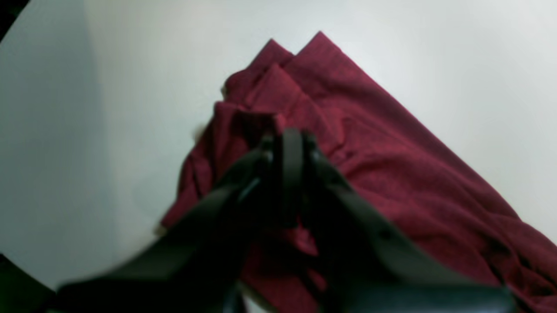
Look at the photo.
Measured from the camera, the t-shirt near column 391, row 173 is 17.2 cm away.
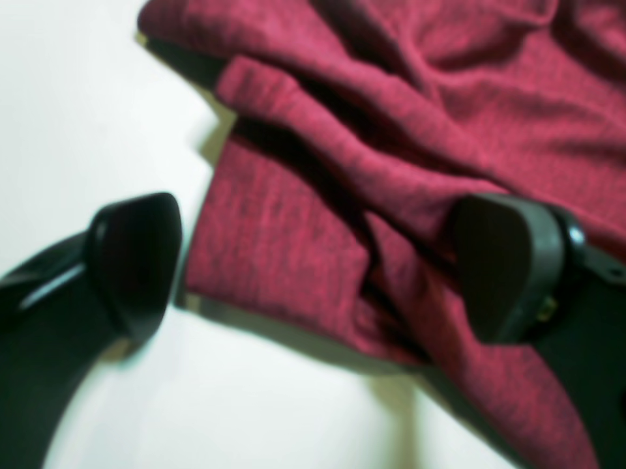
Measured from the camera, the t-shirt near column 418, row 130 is 10.7 cm away.
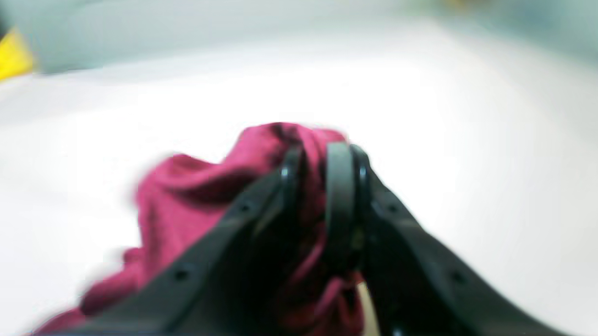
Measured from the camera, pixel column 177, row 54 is 53.5 cm away.
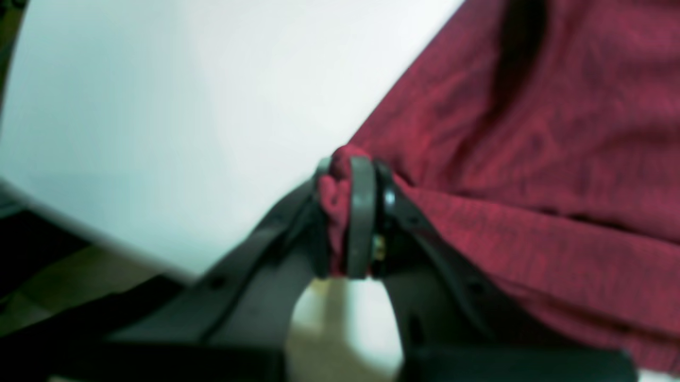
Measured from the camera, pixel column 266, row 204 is 14.2 cm away.
